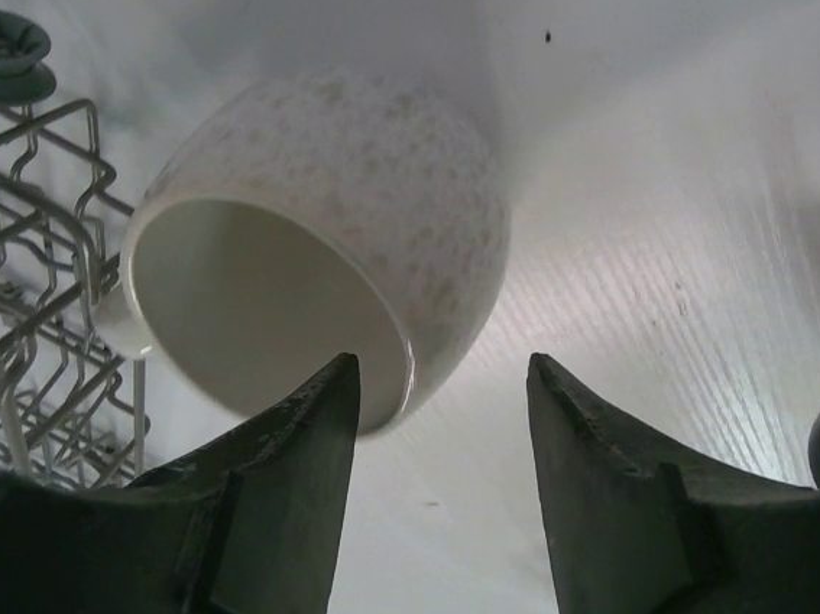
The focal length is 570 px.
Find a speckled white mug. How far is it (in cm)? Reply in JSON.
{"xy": [329, 218], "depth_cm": 11.0}
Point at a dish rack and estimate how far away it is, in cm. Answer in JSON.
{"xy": [91, 429], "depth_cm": 37.7}
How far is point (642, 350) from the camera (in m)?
0.21
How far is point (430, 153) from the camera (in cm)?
13.4
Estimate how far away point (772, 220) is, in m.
0.17
